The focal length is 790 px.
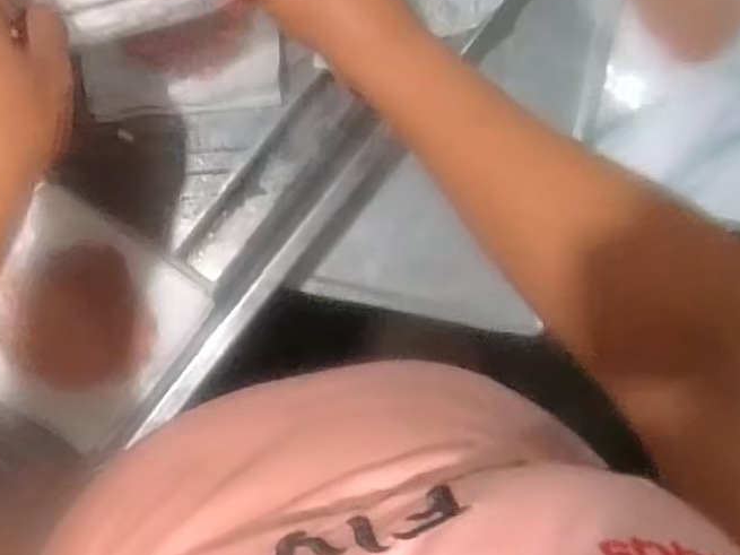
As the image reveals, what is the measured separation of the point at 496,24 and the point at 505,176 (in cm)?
23.8

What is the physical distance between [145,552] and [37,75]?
19.9 centimetres

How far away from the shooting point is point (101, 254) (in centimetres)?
46.0

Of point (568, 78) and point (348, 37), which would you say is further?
point (568, 78)

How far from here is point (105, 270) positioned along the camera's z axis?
46.0cm

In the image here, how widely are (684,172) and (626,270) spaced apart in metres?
0.281

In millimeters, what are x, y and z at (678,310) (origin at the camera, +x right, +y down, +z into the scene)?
(115, 12, 298)

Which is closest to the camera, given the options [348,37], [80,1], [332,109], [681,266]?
[681,266]

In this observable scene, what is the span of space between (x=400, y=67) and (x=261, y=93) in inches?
6.85

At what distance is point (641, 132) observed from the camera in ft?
1.776

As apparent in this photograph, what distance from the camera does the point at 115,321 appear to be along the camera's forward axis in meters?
0.461

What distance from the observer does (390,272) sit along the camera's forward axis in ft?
1.664

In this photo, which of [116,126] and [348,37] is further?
[116,126]

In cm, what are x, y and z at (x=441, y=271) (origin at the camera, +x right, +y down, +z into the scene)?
(4.5, -0.4, 50.8)

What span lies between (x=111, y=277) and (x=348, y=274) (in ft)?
0.472

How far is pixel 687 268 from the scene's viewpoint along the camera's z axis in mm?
299

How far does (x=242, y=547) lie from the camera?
22.6 centimetres

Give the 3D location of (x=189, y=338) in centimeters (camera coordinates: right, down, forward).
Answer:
(-10.8, 3.6, 47.3)

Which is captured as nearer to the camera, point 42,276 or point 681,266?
point 681,266

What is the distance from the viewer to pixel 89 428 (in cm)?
44.8

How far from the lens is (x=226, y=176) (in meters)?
0.486

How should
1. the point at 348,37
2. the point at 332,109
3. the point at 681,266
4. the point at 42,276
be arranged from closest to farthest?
the point at 681,266 → the point at 348,37 → the point at 42,276 → the point at 332,109

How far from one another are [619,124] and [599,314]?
10.42 inches
